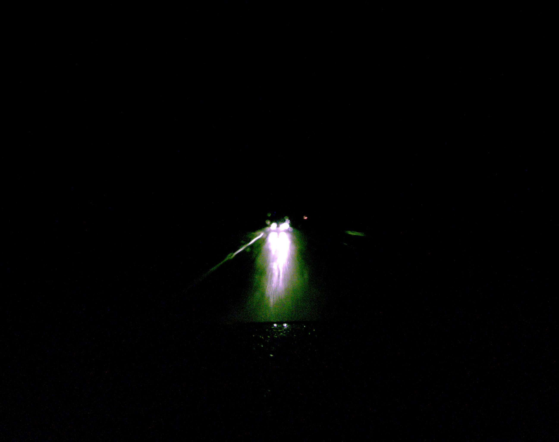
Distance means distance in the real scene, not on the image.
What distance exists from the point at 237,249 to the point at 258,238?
8593mm

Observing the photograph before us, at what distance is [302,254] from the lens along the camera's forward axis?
9446 mm

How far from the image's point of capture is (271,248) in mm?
12197

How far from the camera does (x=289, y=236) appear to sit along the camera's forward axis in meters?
21.0

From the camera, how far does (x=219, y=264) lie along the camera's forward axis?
7.50m

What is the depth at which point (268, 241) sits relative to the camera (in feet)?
54.6

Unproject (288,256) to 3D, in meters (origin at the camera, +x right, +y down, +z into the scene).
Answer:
(0.34, 1.56, 9.11)

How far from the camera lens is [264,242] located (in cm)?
1540

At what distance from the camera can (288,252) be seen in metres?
10.6

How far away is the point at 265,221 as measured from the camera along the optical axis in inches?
3084

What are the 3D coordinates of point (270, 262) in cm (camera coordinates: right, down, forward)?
(-42, 160, 800)

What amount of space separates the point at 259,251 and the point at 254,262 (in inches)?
129

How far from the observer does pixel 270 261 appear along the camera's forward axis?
26.7ft

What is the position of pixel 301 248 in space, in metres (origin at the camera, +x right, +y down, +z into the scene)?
(1.26, 1.48, 11.69)
